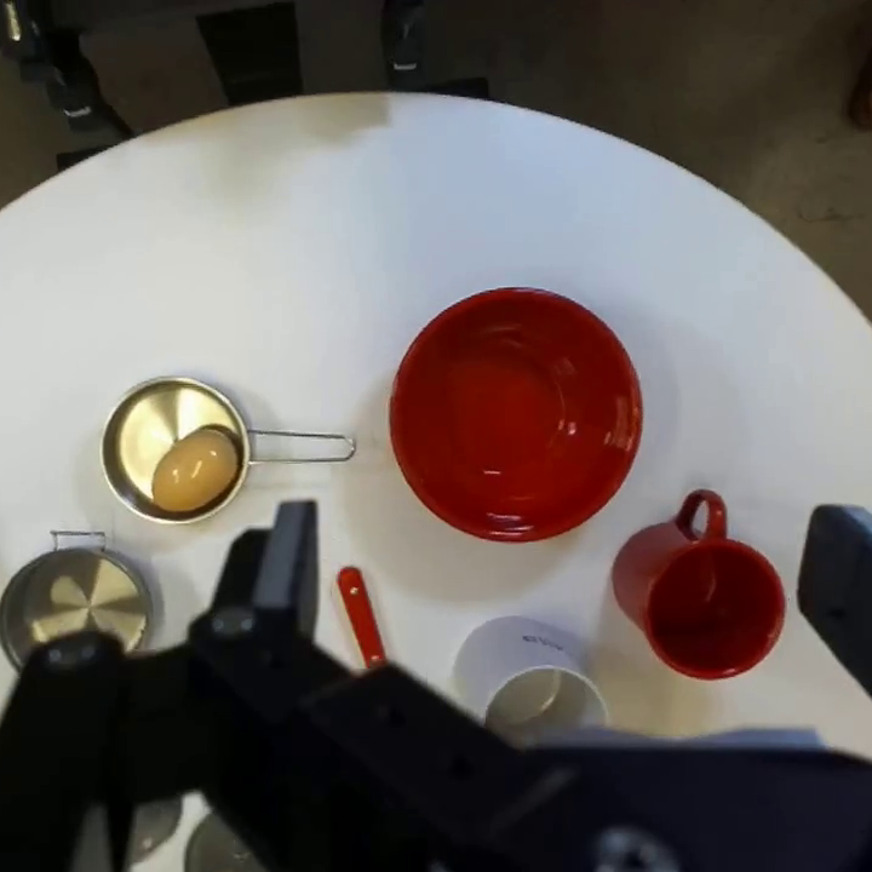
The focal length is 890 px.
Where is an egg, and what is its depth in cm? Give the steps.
Position in the image: (198, 471)
Edge pixels: (168, 512), (229, 433)
Apparent size = √((229 − 168)² + (512 − 433)²) = 100 px
Actual size ≈ 7.0 cm
Distance = focal length × actual size ÷ apparent size = 890 × 7.0 ÷ 100 = 62.3 cm
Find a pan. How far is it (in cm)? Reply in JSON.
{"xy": [144, 430], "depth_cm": 61.0}
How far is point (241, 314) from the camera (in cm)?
61.3
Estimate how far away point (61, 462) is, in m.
0.62
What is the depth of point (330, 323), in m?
0.61
